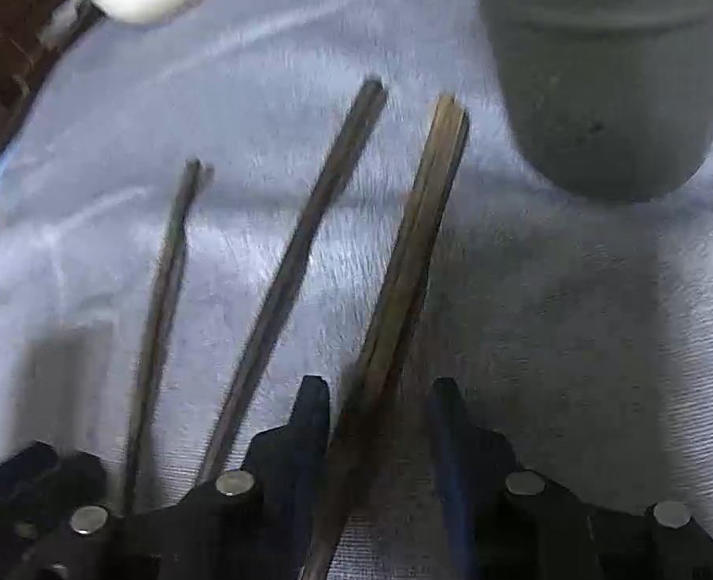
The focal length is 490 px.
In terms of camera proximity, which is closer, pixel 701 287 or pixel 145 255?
pixel 701 287

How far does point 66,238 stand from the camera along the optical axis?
0.26m

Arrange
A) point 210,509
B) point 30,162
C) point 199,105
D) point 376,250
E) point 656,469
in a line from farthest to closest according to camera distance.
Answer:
point 30,162 > point 199,105 > point 376,250 > point 656,469 > point 210,509

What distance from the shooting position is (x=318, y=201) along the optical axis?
0.18 metres

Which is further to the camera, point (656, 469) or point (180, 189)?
point (180, 189)

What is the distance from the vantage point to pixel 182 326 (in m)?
0.18

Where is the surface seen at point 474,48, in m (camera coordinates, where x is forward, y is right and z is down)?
(0.184, 0.049, -0.101)

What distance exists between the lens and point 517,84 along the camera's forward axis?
120mm

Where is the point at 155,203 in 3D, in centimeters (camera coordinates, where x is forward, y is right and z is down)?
(22.6, -10.0, -4.2)

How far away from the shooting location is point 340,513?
13.0cm

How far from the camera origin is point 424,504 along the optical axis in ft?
0.40

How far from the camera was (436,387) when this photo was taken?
117 millimetres

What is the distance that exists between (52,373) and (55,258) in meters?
0.08

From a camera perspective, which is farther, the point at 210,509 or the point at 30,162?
the point at 30,162

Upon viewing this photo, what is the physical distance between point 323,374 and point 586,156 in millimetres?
101

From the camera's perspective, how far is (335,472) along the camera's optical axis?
13.4cm

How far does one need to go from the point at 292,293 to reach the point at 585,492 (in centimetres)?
11.3

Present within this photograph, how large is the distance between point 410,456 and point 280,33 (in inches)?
9.35

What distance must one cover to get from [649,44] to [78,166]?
33.1 cm

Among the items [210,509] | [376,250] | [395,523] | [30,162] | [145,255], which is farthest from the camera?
[30,162]

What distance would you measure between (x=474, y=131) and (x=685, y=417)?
11.8 centimetres

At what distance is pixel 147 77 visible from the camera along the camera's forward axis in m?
0.30

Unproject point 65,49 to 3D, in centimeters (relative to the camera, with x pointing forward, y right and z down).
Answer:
(47.0, -36.3, -28.8)
